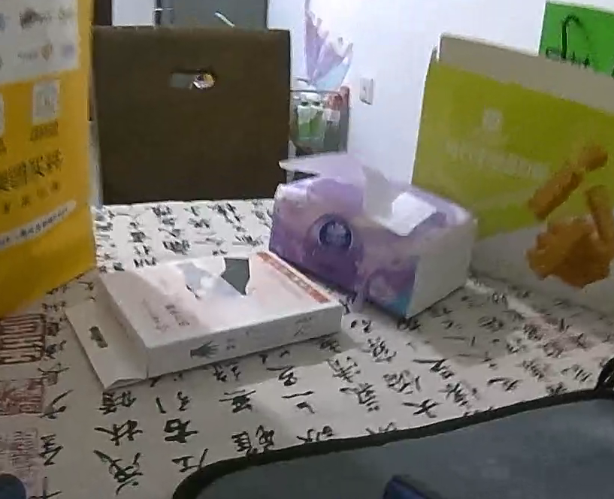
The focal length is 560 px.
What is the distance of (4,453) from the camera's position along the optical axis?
22.2 centimetres

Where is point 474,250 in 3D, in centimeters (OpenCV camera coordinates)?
(14.8, -0.3, 48.2)

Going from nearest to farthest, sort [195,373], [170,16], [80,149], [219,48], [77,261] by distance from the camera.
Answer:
[195,373] < [80,149] < [77,261] < [219,48] < [170,16]

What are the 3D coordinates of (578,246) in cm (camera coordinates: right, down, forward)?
(23.5, -1.0, 44.5)

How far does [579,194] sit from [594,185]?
0.015m

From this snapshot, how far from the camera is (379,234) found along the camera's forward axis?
0.377 metres

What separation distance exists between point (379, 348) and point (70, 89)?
0.821 ft

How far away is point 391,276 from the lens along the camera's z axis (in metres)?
0.382

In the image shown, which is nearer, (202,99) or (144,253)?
(144,253)

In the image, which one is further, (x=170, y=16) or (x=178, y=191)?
(x=170, y=16)

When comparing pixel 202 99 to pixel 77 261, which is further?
pixel 202 99

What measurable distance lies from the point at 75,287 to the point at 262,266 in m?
0.133

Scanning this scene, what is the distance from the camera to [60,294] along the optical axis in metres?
0.360

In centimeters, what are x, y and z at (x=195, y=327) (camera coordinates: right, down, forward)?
(-6.2, 4.3, 30.6)

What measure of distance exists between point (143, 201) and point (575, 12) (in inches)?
33.50

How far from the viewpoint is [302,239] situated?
16.83 inches

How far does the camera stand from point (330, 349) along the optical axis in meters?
0.342

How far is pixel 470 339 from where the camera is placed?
1.246 ft

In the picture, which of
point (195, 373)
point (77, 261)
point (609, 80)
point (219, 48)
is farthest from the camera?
point (219, 48)

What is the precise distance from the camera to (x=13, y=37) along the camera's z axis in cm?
24.8

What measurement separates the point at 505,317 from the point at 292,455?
0.794ft

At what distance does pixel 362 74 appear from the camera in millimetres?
1942

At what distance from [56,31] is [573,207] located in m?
0.400
